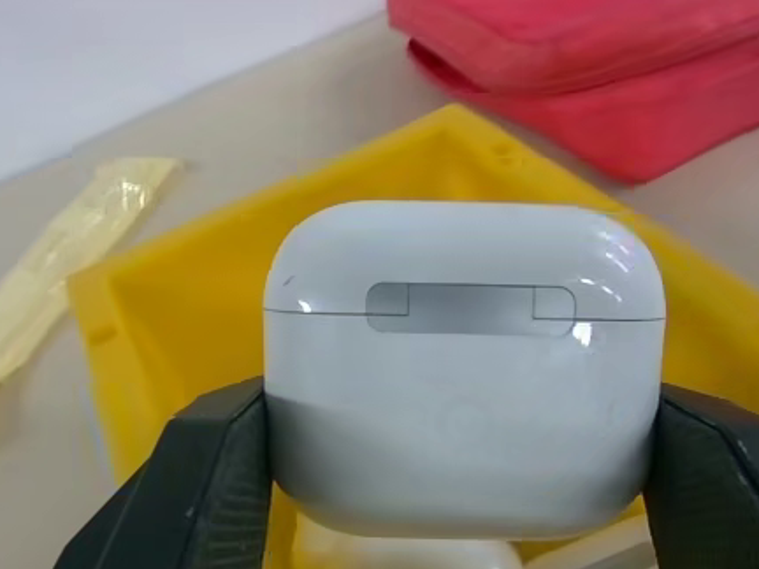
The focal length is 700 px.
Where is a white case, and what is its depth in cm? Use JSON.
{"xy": [462, 357], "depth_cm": 8.6}
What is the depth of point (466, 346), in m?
0.086
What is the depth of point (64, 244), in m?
0.396
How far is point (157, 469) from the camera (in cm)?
7.0
